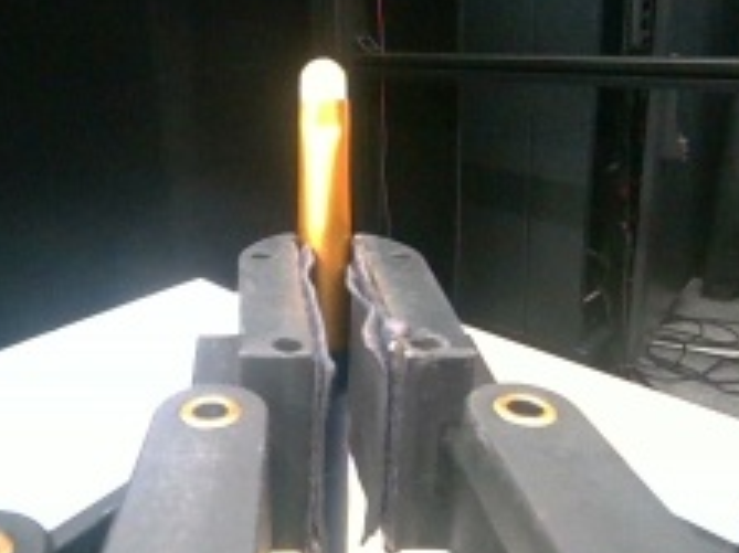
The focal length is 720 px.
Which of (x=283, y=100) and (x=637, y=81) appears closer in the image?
(x=637, y=81)

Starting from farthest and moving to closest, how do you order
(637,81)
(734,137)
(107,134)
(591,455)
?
1. (734,137)
2. (107,134)
3. (637,81)
4. (591,455)

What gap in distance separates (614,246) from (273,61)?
817mm

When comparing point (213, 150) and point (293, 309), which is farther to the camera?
point (213, 150)

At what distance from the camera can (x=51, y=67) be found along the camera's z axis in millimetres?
1073

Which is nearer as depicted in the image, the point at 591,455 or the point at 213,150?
the point at 591,455

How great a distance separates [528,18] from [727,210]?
34.62 inches

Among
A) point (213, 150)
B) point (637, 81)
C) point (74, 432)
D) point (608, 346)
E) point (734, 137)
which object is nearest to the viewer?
point (74, 432)

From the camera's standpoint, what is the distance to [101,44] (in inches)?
44.09

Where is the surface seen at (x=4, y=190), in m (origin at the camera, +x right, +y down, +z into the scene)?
(-0.581, -0.137, 1.076)

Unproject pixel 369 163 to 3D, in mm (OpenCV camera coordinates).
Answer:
(-5, -222, 1428)

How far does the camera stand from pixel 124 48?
1.149 m

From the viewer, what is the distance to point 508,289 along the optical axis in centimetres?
166.8

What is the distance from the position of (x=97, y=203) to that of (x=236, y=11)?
43.3 cm

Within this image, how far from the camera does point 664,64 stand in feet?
3.304

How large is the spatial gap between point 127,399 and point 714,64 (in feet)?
2.865

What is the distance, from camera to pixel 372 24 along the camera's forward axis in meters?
1.372

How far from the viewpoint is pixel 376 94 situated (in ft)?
4.551

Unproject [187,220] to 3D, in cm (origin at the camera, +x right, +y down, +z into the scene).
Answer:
(-34.3, -10.5, 131.7)

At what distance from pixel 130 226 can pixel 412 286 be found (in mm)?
1235

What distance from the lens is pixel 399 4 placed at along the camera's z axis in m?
1.383

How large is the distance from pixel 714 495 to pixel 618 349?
1.430m

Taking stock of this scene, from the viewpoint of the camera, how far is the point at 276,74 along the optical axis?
1369mm
